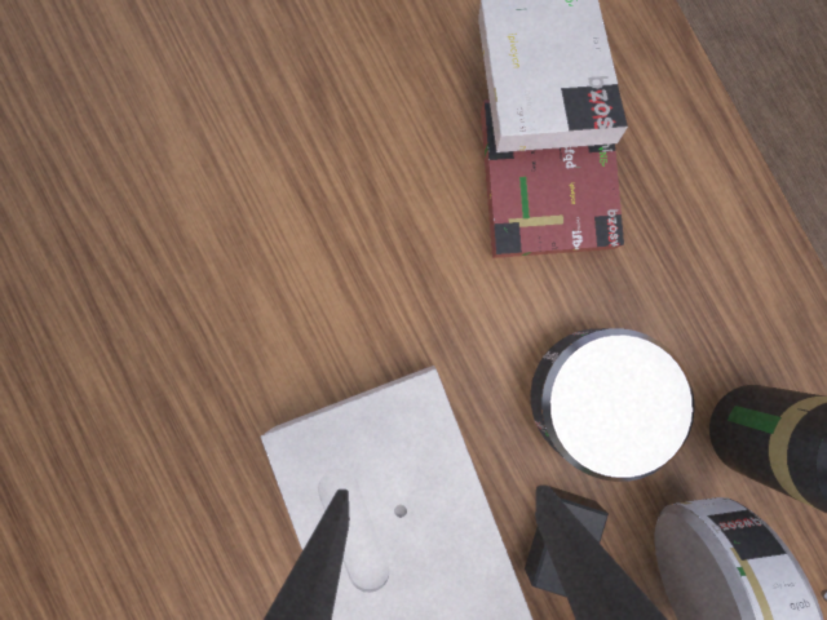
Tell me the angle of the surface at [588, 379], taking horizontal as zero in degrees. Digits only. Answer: 0
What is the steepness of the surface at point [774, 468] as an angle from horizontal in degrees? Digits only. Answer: 90
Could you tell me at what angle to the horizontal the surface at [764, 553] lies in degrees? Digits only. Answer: 47
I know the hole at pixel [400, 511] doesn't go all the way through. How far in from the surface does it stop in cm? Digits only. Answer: 0.4
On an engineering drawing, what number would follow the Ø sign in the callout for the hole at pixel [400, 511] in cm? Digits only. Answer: 0.7
